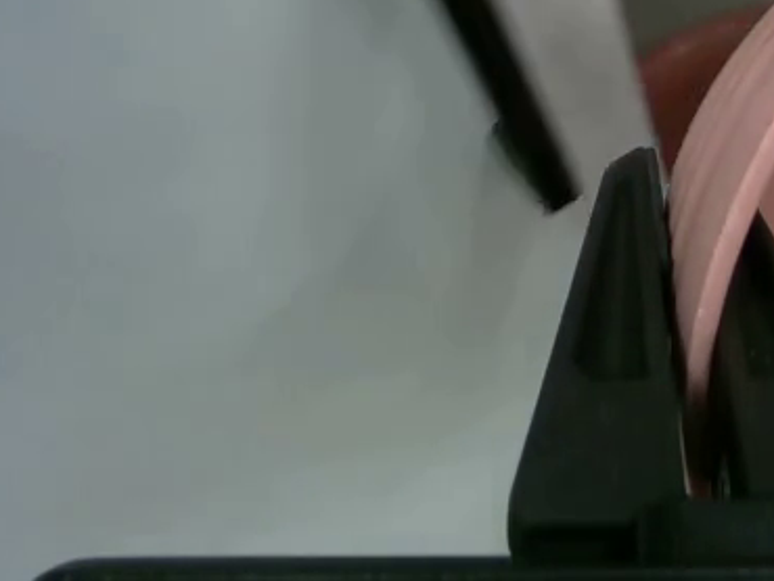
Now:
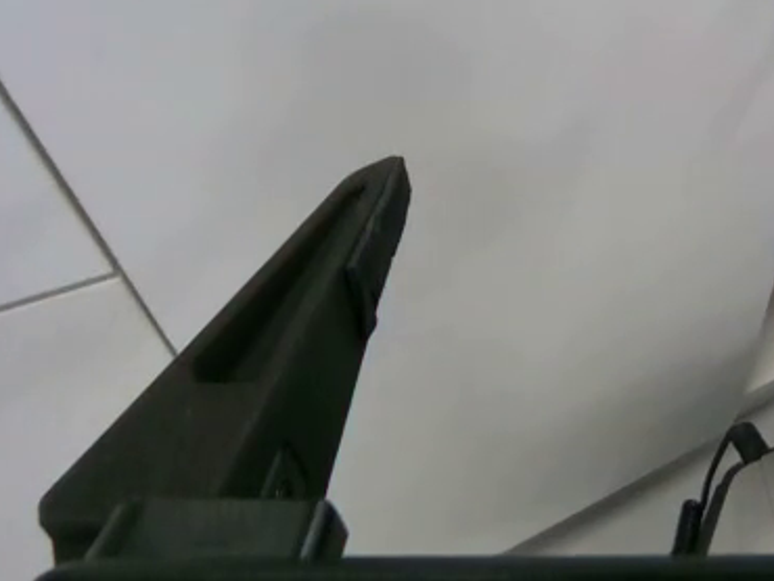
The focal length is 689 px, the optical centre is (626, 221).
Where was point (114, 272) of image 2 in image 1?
out of view
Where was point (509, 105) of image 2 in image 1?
out of view
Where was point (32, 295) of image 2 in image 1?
out of view
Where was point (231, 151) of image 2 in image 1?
out of view
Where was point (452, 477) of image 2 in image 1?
out of view
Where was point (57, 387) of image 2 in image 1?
out of view
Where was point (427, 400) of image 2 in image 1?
out of view
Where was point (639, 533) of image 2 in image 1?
out of view
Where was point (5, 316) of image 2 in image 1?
out of view
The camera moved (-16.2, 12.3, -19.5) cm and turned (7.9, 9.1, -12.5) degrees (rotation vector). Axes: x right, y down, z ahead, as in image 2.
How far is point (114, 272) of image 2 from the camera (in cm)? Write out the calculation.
Match in image 1: out of view, so can't triangulate
Depth: about 25.5 cm
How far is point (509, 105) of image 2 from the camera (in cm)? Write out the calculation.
Match in image 1: out of view, so can't triangulate
Depth: about 29.9 cm
